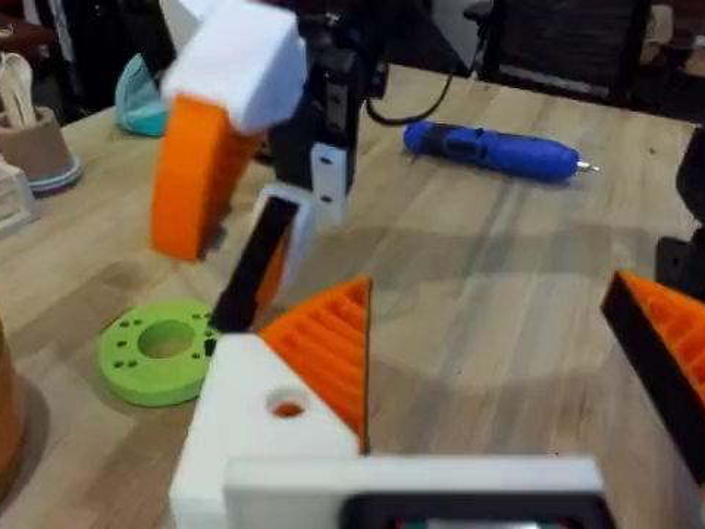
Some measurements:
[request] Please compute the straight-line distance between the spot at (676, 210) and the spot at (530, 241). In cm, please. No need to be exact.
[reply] 20
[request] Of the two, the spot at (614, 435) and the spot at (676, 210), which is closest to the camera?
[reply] spot at (614, 435)
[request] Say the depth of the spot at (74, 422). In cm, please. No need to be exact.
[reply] 33
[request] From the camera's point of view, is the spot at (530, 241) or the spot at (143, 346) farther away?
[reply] spot at (530, 241)
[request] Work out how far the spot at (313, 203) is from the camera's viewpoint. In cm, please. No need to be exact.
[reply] 32
